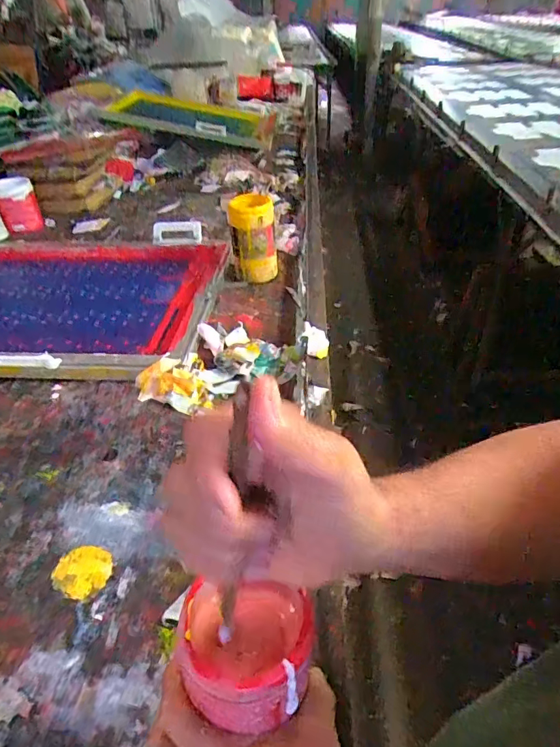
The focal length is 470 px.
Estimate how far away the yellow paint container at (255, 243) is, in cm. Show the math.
Edges: (249, 193), (255, 284)
Actual span: about 19.4 cm
Span in the image = sqrt((255 - 249)^2 + (284 - 193)^2) = 91 px
Depth = focal length * actual span / span in the image = 470 * 19.4 / 91 = 100.2 cm
